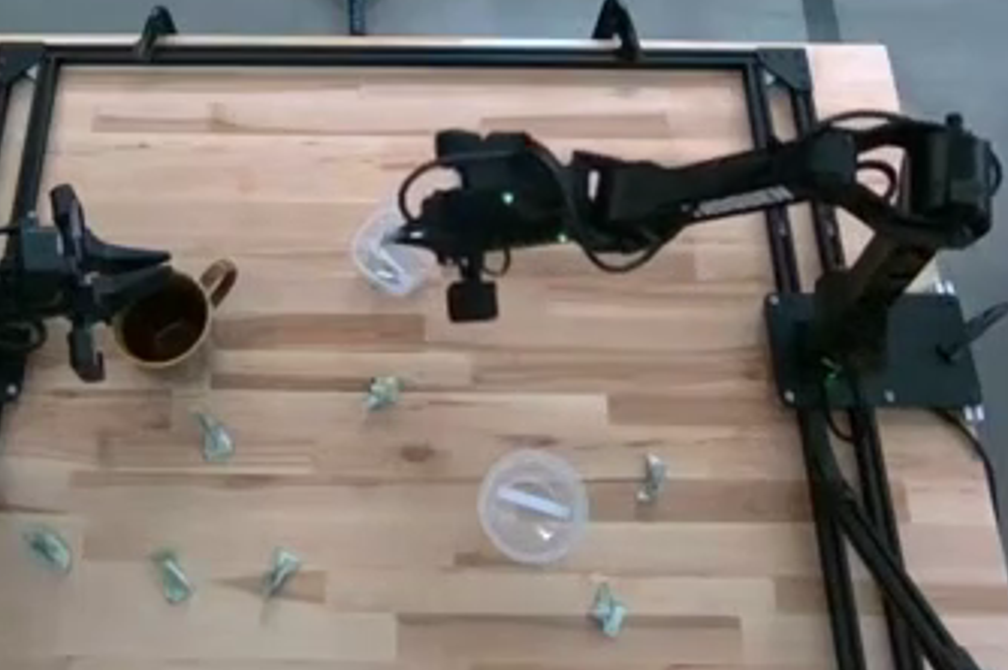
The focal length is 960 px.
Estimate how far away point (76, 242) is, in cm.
89.1
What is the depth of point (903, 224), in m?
0.693
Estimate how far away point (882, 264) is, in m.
0.798
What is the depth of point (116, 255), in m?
0.887
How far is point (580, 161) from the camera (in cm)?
86.6
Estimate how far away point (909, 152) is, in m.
0.719
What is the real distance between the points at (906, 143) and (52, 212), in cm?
71.9
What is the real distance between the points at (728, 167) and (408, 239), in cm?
33.8
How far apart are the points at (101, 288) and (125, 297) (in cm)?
3.5
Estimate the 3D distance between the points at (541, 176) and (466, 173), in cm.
14.3
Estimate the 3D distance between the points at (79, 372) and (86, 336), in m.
0.032
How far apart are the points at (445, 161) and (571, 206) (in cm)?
15.3
